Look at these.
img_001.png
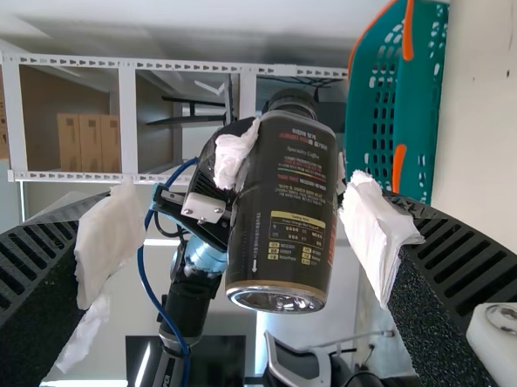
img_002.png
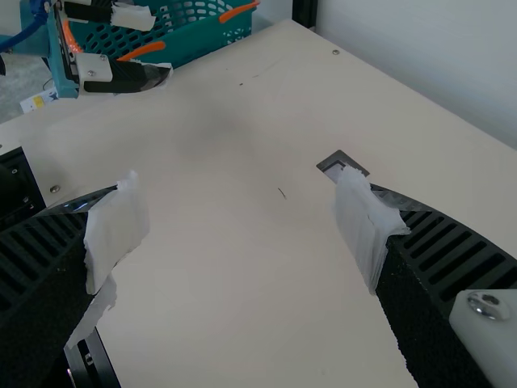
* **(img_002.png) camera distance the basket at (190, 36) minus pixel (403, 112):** 8.8 cm
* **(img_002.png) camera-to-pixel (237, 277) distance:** 38.7 cm
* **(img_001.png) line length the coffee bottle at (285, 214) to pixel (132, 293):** 273.3 cm
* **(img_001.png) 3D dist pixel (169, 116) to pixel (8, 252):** 169.3 cm
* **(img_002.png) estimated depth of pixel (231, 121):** 53.8 cm
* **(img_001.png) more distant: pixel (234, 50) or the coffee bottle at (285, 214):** Pixel (234, 50)
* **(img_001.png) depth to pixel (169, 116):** 168.2 cm
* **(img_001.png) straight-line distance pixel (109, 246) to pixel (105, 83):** 189.4 cm
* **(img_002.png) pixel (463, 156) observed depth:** 46.2 cm
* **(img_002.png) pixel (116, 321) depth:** 36.7 cm
